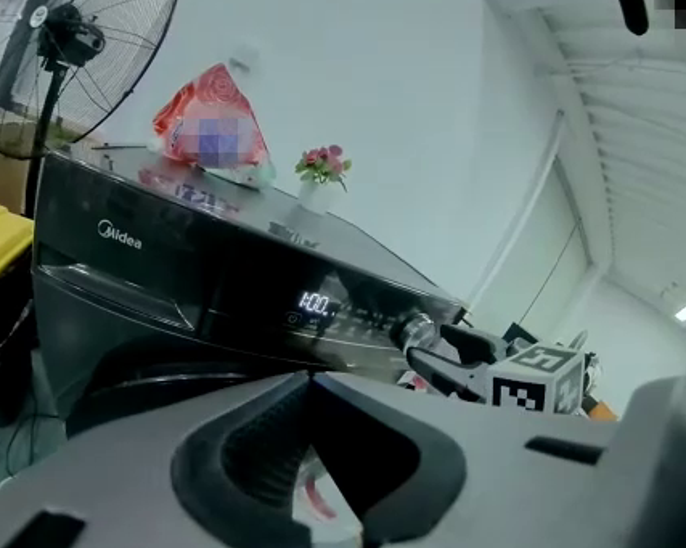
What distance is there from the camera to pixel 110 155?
0.179 metres

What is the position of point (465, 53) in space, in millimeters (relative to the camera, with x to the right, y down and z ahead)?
(674, -1097, 919)

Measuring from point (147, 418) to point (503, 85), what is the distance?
186.2 cm

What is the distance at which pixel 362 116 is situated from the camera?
0.904 meters

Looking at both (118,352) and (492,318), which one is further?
(492,318)

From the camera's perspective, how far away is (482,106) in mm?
1105

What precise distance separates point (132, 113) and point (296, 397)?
1.052m

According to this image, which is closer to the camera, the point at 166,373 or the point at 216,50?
the point at 166,373

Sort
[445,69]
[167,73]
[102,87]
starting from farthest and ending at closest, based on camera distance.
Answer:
[445,69] > [167,73] > [102,87]

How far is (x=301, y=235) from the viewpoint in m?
0.276

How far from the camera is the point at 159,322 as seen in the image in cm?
20.3

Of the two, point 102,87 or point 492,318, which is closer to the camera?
point 102,87

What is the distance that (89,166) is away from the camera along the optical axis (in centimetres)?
12.9

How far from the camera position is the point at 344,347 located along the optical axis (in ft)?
1.007

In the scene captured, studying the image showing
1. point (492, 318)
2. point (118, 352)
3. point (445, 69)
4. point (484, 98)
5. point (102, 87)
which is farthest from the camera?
point (492, 318)

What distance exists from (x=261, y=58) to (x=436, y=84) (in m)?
0.809

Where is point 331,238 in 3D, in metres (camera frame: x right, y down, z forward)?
(-0.016, -0.052, 0.350)

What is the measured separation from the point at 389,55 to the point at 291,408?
4.070 feet

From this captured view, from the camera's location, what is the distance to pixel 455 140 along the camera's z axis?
1.134m

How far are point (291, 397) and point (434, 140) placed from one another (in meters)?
1.312

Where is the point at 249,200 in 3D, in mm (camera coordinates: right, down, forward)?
(-132, -107, 320)

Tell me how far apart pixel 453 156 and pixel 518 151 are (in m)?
0.663

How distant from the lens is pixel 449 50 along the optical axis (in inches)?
34.81
